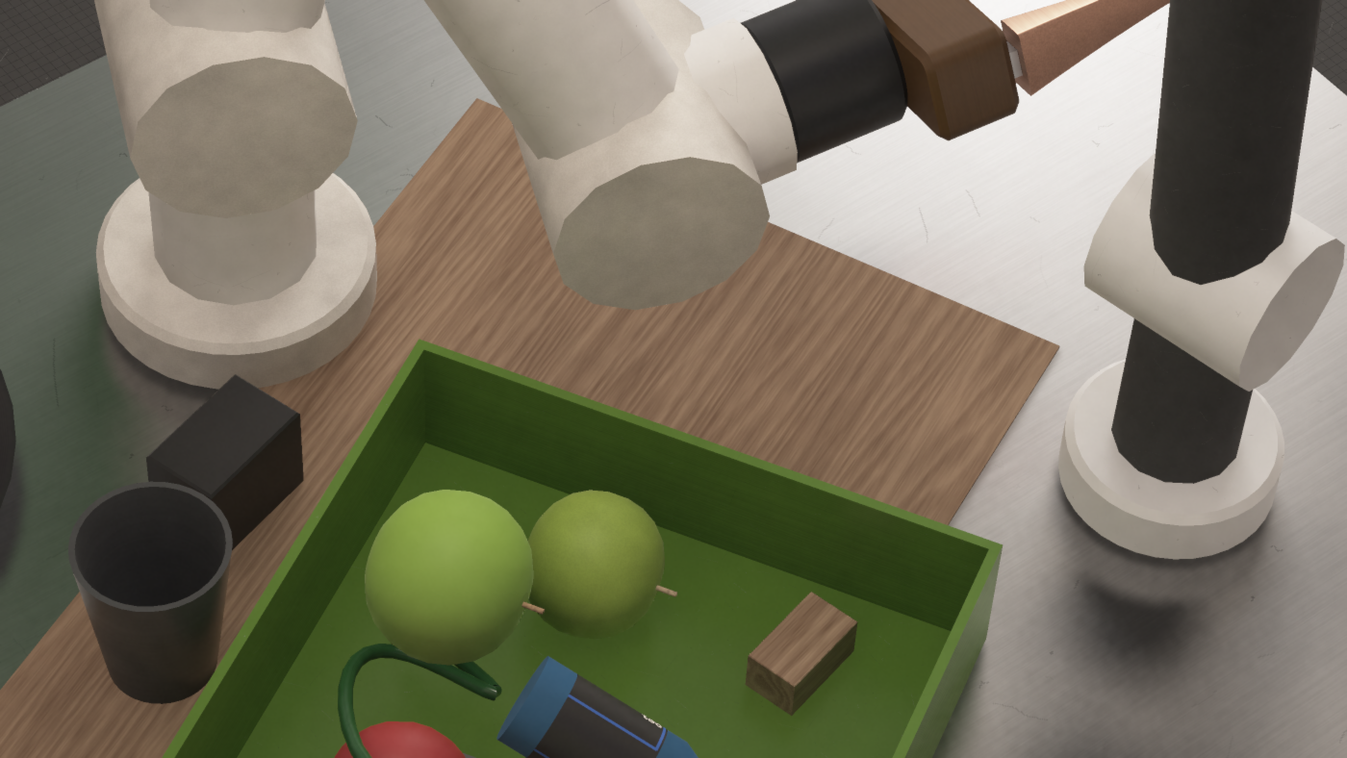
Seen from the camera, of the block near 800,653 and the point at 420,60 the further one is the point at 420,60.
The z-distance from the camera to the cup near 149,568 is 1.81 meters.
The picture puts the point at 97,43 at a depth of 3.12 meters.
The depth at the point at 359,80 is 2.06 meters.
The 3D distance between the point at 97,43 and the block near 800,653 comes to 1.48 meters.
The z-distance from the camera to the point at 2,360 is 1.93 meters.
